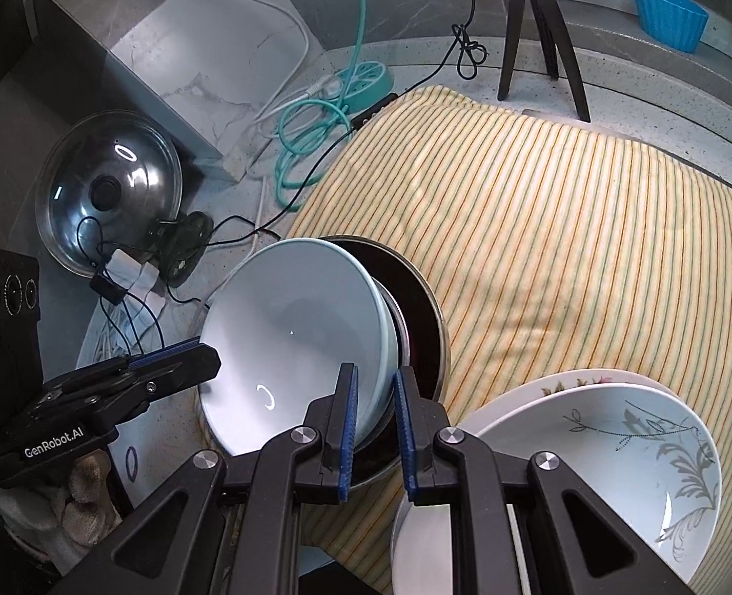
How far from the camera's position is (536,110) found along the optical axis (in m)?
0.277

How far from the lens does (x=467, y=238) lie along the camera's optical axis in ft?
0.723

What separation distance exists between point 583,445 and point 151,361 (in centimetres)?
22.2

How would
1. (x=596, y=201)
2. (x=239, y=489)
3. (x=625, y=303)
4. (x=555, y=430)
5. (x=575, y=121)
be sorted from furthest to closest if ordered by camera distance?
1. (x=575, y=121)
2. (x=596, y=201)
3. (x=625, y=303)
4. (x=555, y=430)
5. (x=239, y=489)

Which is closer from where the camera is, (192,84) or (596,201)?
(596,201)

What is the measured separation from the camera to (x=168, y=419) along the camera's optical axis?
0.338 meters

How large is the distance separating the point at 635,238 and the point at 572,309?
79 mm

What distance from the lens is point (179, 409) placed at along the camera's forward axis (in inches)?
13.13

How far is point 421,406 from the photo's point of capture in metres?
0.093

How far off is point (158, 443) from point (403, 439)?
42.3 centimetres

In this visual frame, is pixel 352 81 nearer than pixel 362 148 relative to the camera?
No

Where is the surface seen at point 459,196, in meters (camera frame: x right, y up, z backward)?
(0.074, 0.081, -0.238)

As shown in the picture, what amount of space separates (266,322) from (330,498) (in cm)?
11.9

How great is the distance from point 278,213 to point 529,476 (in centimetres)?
38.1

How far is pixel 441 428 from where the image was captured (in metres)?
0.083

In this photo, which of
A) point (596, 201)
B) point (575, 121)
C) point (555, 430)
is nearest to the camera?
point (555, 430)

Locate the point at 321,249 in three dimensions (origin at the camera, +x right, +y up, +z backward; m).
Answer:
(-0.020, 0.022, -0.141)

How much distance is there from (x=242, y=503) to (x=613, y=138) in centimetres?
35.6

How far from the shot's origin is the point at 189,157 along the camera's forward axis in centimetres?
49.9

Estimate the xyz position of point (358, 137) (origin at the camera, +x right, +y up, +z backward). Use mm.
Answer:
(-9, 172, -311)

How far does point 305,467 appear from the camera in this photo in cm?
6.9

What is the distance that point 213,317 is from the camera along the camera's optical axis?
0.533 ft

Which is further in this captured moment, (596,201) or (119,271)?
(119,271)
